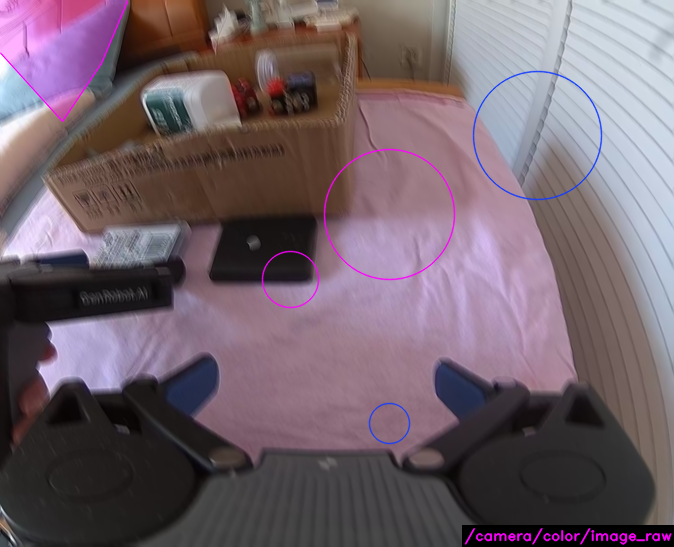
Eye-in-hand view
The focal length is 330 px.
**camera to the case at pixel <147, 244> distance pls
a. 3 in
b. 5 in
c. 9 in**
c

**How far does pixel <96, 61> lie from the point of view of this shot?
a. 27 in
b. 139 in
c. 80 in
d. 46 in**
a

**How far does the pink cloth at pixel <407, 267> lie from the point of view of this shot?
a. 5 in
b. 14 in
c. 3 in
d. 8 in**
d

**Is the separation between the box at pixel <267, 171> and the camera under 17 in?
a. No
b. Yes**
b

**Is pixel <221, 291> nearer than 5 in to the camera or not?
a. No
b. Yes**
a

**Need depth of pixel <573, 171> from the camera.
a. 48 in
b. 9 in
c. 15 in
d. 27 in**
c

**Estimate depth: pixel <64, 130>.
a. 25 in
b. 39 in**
a

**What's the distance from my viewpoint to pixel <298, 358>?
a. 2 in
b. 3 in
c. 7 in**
c

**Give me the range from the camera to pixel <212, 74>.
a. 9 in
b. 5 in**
a

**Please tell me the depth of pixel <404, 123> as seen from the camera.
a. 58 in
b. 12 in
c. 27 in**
b

